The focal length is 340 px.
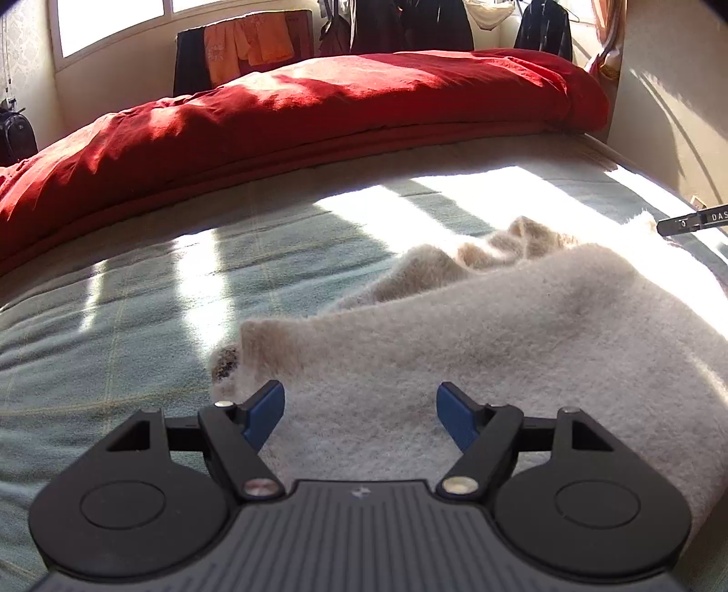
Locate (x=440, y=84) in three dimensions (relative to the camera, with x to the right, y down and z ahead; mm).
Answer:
(141, -398, 498)

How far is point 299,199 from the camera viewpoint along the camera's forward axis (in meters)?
0.413

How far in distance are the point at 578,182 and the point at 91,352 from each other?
69.0 cm

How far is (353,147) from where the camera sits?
1.624 ft

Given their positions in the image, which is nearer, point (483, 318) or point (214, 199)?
point (483, 318)

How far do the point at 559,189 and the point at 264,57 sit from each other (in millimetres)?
1327

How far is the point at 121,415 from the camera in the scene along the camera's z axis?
0.198m

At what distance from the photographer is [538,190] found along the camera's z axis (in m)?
0.412

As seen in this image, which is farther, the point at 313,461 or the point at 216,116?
the point at 216,116

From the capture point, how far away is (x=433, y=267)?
26.8cm

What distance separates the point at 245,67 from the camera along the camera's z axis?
1.123 metres

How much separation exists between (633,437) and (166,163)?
1.964ft

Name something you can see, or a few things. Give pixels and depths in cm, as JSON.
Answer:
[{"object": "red duvet", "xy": [318, 109], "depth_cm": 45.7}, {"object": "cream sweater", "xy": [523, 327], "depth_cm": 19.9}]

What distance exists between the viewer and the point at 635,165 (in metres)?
0.593

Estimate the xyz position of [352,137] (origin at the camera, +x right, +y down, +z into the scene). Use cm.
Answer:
(-1.2, -27.1, 49.4)

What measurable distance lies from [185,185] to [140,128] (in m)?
0.159

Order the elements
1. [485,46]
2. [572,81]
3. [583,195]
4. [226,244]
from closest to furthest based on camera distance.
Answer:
[226,244] < [583,195] < [572,81] < [485,46]

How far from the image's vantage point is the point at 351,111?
47.1cm
